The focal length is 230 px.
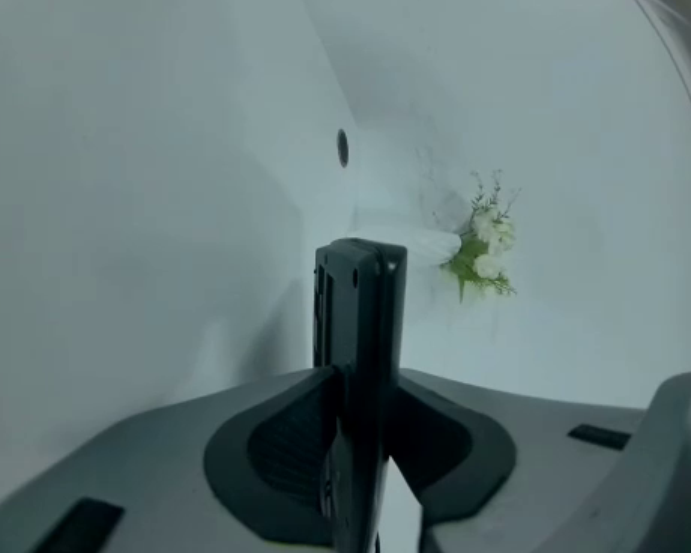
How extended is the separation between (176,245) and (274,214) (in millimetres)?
100

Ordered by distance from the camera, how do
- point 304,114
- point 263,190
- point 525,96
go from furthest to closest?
point 525,96
point 304,114
point 263,190

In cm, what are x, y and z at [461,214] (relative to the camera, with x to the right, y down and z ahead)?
(25.8, -13.6, 45.1)

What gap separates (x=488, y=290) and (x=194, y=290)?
476 mm

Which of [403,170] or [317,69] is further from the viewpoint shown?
[403,170]

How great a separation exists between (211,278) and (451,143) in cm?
54.6

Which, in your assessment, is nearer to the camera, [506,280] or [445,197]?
[506,280]

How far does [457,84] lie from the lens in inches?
16.16

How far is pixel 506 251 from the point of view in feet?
1.178

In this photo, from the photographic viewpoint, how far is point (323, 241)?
0.313 metres

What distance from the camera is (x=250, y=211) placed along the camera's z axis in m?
0.154

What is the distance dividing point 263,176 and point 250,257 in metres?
0.066

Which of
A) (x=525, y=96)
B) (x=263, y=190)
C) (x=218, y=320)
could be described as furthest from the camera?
(x=525, y=96)

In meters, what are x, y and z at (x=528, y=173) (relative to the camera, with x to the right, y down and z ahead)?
(0.426, -0.234, 0.402)

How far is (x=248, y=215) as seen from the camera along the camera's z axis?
15.3 cm

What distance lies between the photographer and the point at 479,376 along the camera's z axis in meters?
0.477

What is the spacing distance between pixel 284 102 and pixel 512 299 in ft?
1.847

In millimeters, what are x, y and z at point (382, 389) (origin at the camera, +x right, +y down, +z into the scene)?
(13, 43, 81)

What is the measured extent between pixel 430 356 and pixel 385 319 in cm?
48.9

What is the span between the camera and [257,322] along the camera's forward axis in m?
0.170

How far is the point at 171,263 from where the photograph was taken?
0.096 m

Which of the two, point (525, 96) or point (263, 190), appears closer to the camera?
point (263, 190)

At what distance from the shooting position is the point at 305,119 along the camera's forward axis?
0.228 m
